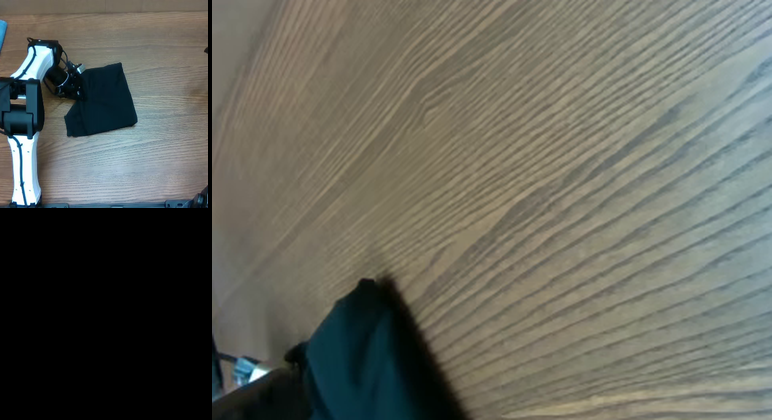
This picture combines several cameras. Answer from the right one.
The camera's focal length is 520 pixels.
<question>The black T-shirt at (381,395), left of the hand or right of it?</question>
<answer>left</answer>
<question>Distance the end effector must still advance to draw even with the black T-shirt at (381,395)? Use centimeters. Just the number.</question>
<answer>21.4</answer>
